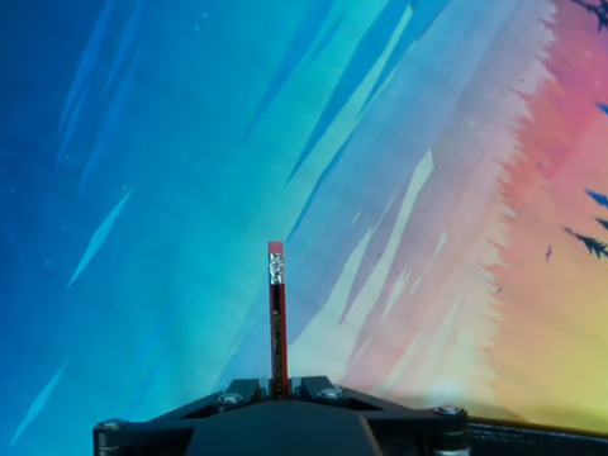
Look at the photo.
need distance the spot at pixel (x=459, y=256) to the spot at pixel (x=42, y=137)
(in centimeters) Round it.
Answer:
24 centimeters.
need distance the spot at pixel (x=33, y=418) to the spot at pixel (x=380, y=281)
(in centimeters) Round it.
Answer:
21 centimeters.
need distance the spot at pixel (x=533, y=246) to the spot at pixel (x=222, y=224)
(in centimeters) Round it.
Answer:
18 centimeters.
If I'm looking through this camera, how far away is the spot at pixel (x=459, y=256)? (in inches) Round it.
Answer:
13 inches.
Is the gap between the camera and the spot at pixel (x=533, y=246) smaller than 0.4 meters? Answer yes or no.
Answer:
Yes.
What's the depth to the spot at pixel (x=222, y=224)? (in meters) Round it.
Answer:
0.32 meters.
